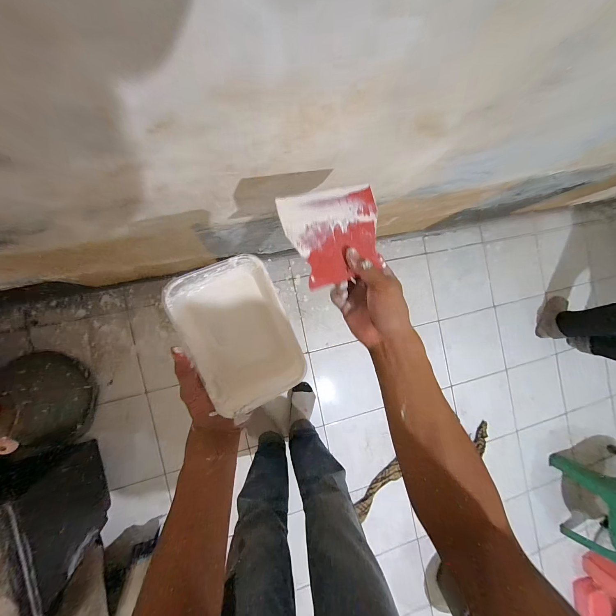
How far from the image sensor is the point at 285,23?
0.584 feet

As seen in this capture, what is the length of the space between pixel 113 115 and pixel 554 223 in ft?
5.349

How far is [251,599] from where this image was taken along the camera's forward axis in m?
0.468

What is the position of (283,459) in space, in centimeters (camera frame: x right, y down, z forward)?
(-8.1, 50.5, 87.3)

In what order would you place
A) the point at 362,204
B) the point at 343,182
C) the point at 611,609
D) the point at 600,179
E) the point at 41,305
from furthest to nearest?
the point at 611,609 → the point at 41,305 → the point at 600,179 → the point at 343,182 → the point at 362,204

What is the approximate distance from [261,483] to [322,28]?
3.127ft

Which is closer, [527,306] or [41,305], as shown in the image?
[41,305]

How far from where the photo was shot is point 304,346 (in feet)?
3.352

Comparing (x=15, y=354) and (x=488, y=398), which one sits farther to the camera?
(x=488, y=398)

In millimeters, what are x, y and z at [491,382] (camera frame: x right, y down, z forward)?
(848, 347, 1214)

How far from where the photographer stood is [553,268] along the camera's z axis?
1215 millimetres

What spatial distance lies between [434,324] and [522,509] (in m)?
0.979

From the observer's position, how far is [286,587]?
0.517 m

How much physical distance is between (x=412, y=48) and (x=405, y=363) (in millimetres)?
287

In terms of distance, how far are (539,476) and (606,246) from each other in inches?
43.40

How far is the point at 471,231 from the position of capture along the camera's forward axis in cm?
114.3

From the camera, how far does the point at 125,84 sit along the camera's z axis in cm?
18.4

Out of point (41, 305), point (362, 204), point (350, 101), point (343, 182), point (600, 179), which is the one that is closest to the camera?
point (350, 101)

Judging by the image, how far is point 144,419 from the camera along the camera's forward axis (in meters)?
1.000

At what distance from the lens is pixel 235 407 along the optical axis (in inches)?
12.67

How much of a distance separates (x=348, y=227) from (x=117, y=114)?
0.773 ft

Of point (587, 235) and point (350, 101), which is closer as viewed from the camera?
point (350, 101)

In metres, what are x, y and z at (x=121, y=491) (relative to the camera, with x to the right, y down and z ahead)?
(-0.646, 0.637, 0.910)
